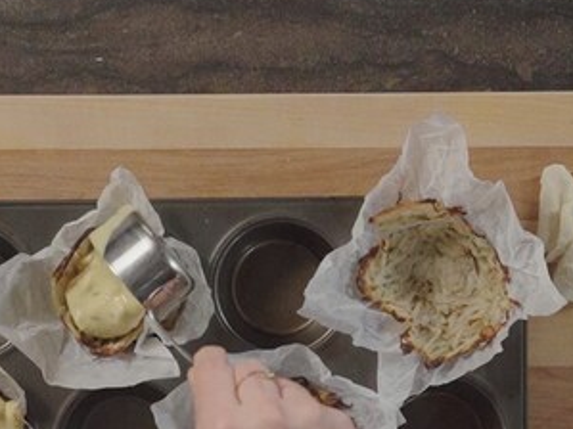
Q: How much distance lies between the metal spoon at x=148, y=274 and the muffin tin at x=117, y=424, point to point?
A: 10.6 cm
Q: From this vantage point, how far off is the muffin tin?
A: 90.9 cm
